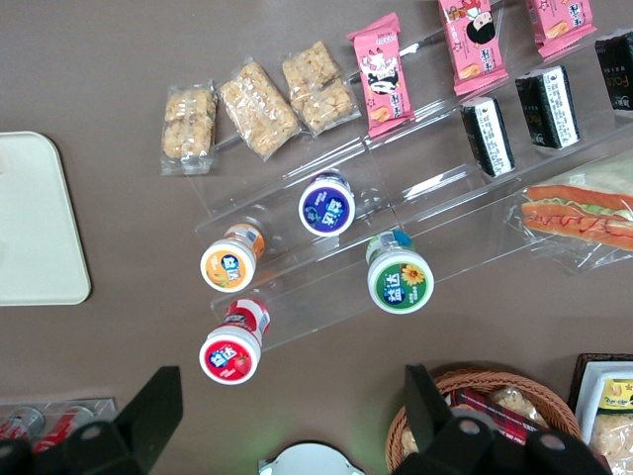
When the cream tray at (x=35, y=219) and the green gum at (x=401, y=280) are compared by distance to the camera, the closer is the green gum.
Seen from the camera, the purple-lidded bottle at (x=326, y=207) lies at a depth of 14.5 in.
The z-distance from the camera to the point at (x=176, y=73) is 19.8 in.
The estimated distance from the cream tray at (x=35, y=219) to the purple-lidded bottle at (x=326, y=207) is 19.1 in.
When the point at (x=30, y=422) and the point at (x=550, y=44) are compared by distance to the camera, the closer is the point at (x=550, y=44).
The estimated depth of the point at (x=184, y=456) from the camera is 27.4 in.
From the viewpoint of this photo, the point at (x=2, y=282) is 23.9 in away.
